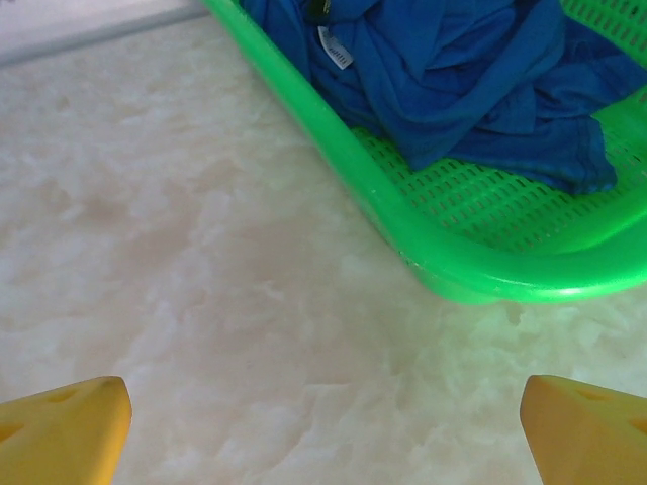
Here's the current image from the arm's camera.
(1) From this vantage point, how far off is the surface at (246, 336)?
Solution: 8.6 inches
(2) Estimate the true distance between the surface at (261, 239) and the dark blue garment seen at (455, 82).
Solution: 6.3 inches
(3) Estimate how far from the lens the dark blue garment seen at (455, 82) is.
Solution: 9.9 inches
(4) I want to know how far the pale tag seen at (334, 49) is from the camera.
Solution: 10.0 inches
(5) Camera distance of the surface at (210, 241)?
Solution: 10.0 inches
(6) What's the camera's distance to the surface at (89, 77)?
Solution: 14.2 inches
